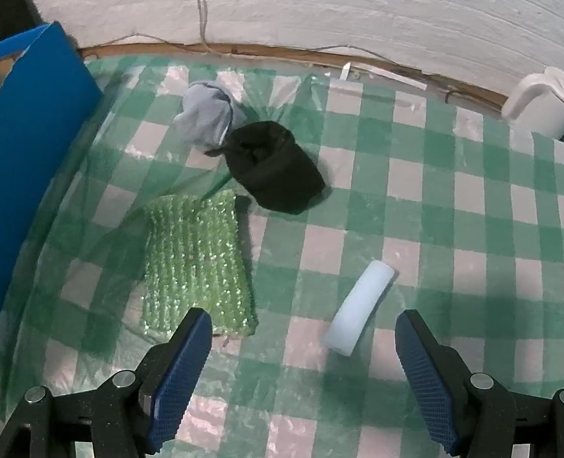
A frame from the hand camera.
The camera is separated from point x=350, y=419 by 18.6 centimeters.
From where the picture was taken, point x=357, y=299 is about 21.2 centimeters away.
Taking depth into account, point x=350, y=419 and point x=78, y=210 are 26.0 centimeters apart.
